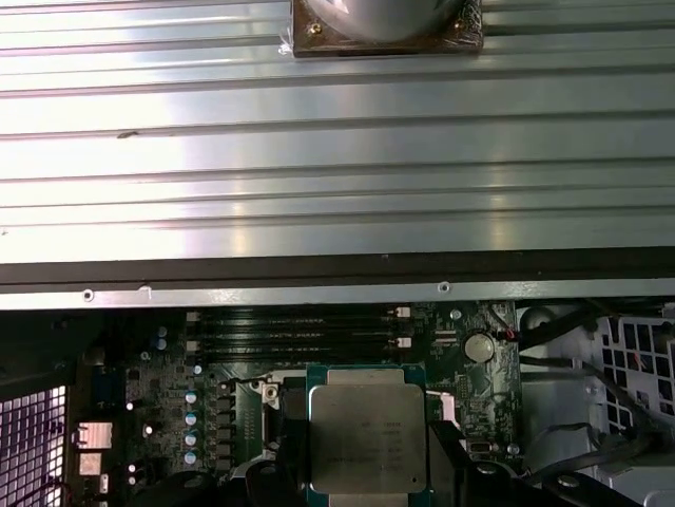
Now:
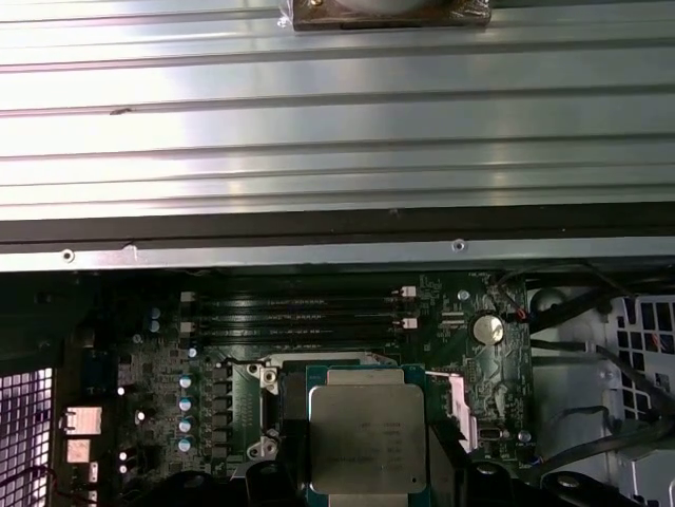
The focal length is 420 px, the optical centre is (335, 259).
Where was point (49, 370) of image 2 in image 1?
[62, 388]
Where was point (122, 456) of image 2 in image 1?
[131, 468]
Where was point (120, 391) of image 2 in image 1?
[129, 406]
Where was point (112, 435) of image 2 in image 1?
[121, 448]
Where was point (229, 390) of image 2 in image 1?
[232, 405]
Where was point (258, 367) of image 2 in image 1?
[260, 383]
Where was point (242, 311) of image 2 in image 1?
[244, 329]
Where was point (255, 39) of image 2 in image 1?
[257, 65]
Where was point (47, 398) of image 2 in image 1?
[61, 415]
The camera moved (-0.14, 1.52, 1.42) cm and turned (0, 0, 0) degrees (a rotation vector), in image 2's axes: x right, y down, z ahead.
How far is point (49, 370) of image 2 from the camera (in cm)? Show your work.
Match in image 1: (62, 388)
Lens distortion: small
With the camera's turn undone = (62, 388) rotated by (0, 0, 0) degrees = (62, 388)
Disparity in y = 388 − 370 = 18 px
Pixels from centre = 388 − 259 = 129 px
Depth = (focal length × move down − pixels from centre × move ahead) ÷ disparity = (420 × 1.52 − 129 × 1.42) ÷ 18 = (638.4 − 183.18) ÷ 18 = 455.22 ÷ 18 = 25.3 cm
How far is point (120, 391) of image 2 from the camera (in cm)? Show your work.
Match in image 1: (129, 406)
Lens distortion: small
With the camera's turn undone = (129, 406) rotated by (0, 0, 0) degrees = (129, 406)
Disparity in y = 406 − 391 = 15 px
Pixels from centre = 406 − 259 = 147 px
Depth = (focal length × move down − pixels from centre × move ahead) ÷ disparity = (420 × 1.52 − 147 × 1.42) ÷ 15 = (638.4 − 208.74) ÷ 15 = 429.66 ÷ 15 = 28.6 cm
